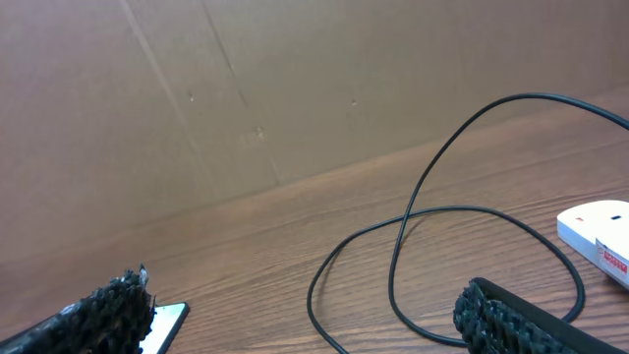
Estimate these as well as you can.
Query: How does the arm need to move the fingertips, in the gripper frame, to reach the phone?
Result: left by 17.9 cm / down by 25.6 cm / forward by 22.0 cm
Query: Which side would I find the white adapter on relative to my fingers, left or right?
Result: right
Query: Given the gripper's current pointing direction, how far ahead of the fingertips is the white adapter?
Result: 16.6 cm
